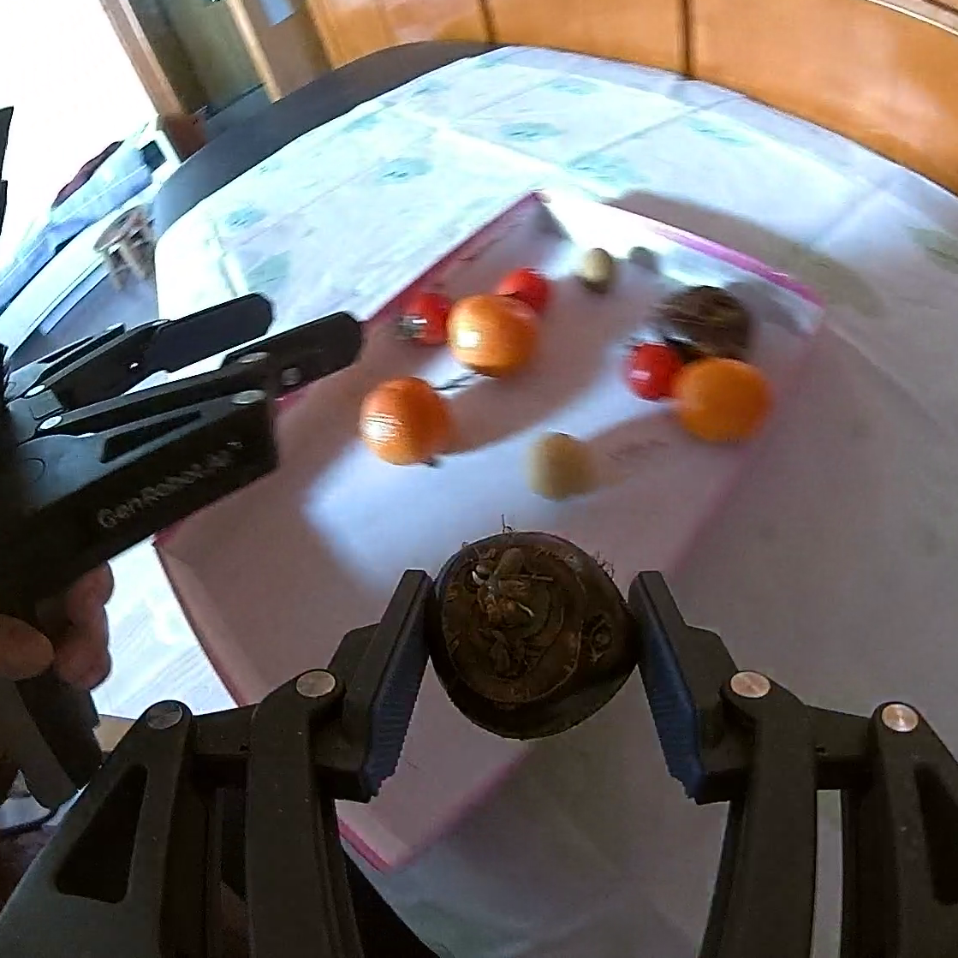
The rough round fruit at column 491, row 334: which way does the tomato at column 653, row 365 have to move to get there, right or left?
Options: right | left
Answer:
left
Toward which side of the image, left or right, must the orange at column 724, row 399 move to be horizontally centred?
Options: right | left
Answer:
left
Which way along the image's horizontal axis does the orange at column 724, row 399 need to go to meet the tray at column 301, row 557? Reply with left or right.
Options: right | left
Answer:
left
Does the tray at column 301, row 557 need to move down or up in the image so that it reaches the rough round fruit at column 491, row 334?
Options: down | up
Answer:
up
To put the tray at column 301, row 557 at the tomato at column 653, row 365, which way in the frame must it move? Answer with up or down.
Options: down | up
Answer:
up
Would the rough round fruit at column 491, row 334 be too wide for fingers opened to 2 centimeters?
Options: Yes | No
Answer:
Yes
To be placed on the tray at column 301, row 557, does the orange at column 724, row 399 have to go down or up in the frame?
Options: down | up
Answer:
down
